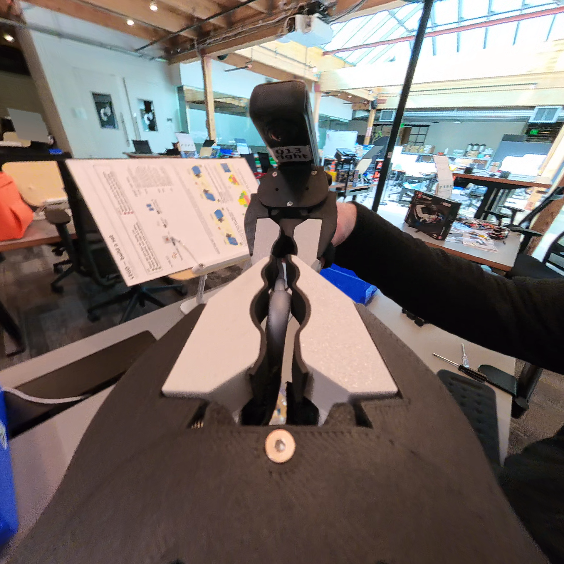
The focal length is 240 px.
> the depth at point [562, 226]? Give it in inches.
about 154.0 inches
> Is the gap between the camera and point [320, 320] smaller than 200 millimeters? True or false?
true
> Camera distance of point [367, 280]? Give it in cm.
about 34.5 centimeters
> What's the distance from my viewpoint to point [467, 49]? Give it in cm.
about 464.1 centimeters
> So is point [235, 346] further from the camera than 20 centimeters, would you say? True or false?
false
